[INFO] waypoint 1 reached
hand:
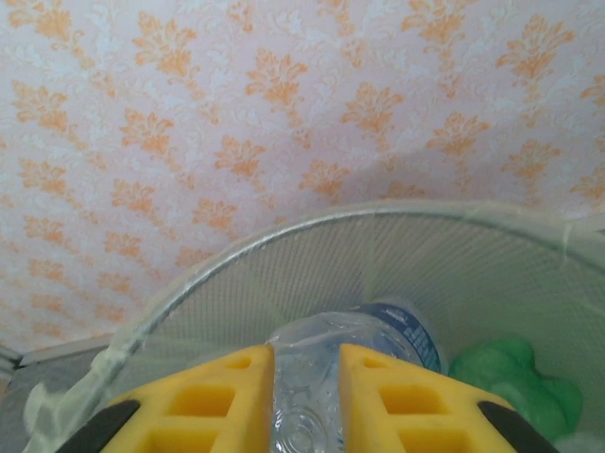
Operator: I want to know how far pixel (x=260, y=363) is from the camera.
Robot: approx. 7.9 cm
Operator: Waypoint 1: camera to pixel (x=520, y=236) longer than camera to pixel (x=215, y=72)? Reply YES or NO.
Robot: NO
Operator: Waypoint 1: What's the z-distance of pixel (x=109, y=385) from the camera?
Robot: approx. 17.8 cm
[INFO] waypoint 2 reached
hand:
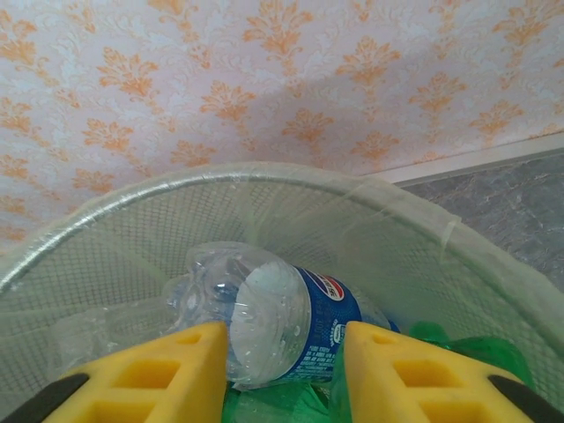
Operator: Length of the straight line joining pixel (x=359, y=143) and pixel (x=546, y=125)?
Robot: approx. 23.0 cm
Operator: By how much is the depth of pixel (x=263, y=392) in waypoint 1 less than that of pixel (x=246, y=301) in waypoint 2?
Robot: 6.1 cm
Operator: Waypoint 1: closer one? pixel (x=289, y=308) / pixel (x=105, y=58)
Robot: pixel (x=289, y=308)
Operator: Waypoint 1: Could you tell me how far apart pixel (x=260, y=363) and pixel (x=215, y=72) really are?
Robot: approx. 30.1 cm
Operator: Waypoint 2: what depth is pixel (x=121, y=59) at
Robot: approx. 30.1 cm
